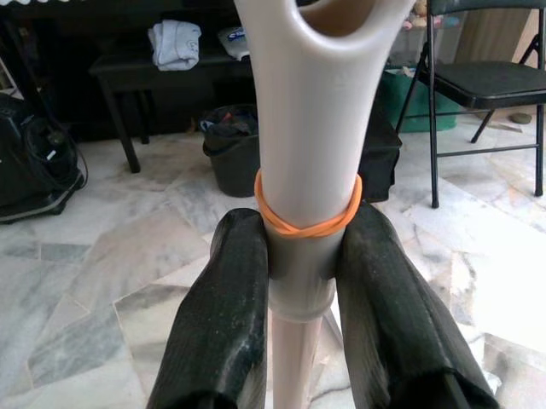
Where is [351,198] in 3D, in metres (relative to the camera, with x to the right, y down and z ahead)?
(0.016, -0.001, 0.077)

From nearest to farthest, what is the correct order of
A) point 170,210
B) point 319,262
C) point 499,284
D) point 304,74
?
1. point 304,74
2. point 319,262
3. point 499,284
4. point 170,210

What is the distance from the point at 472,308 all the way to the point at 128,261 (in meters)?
1.011

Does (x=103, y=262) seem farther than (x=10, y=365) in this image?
Yes

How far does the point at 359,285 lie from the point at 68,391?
975mm

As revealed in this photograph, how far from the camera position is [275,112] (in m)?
0.062

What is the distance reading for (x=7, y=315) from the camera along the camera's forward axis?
94.8 cm

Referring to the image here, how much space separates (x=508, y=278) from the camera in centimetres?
100.7

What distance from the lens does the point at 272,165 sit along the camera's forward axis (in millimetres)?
69

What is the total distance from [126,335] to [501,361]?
0.924 metres

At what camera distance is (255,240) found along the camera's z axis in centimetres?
7.5

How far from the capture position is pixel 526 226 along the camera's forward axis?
1.178 m

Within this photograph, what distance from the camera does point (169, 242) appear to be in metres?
1.151

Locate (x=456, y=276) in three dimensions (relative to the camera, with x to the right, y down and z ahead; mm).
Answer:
(529, 220, 1016)

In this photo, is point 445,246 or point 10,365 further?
point 445,246

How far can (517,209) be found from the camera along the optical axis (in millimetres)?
1251

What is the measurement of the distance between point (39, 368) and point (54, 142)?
2.506 feet

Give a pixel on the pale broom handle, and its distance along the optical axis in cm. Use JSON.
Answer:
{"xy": [306, 128], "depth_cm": 6.1}
